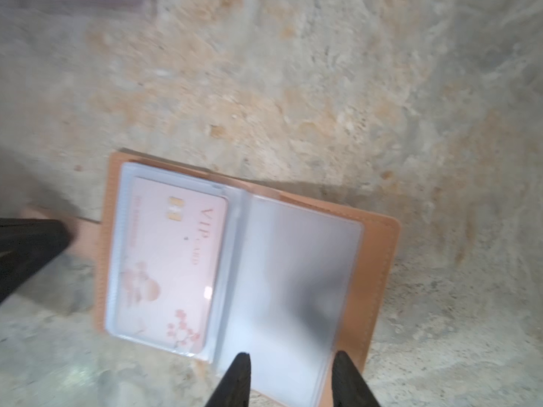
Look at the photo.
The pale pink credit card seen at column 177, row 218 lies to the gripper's left.
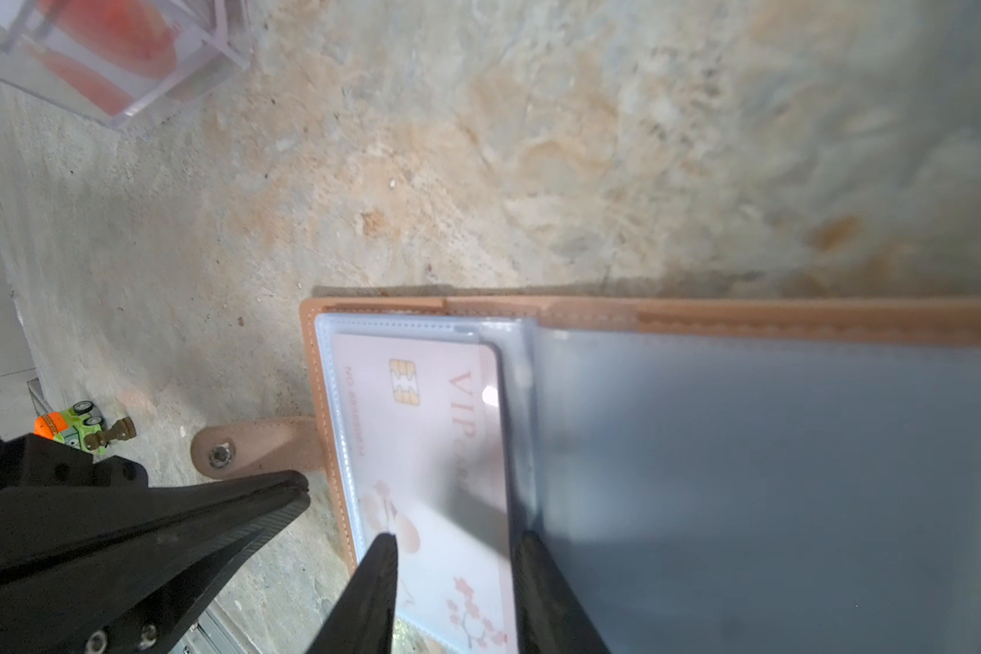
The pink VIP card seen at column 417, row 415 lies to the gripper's left.
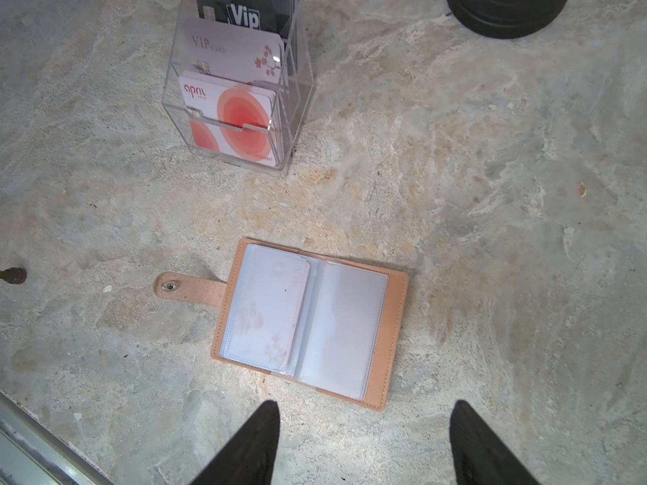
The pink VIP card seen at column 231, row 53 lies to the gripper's left.
